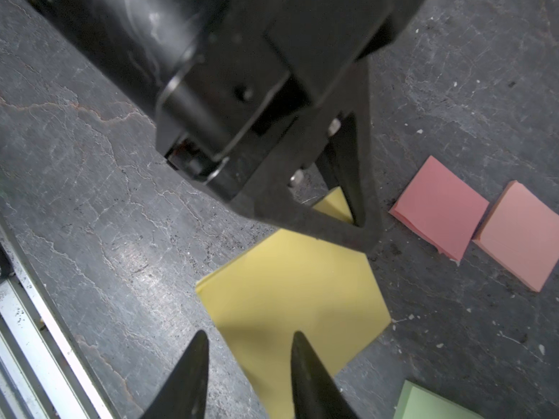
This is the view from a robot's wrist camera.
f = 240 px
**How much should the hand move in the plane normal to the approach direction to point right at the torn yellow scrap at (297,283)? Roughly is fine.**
2 cm to the right; 1 cm up

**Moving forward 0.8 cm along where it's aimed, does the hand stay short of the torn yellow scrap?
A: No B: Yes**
B

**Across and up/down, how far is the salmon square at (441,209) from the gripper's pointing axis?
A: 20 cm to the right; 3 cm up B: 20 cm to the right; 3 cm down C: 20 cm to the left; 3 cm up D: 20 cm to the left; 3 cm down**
B

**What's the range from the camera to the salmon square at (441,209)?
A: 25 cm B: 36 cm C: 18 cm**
A

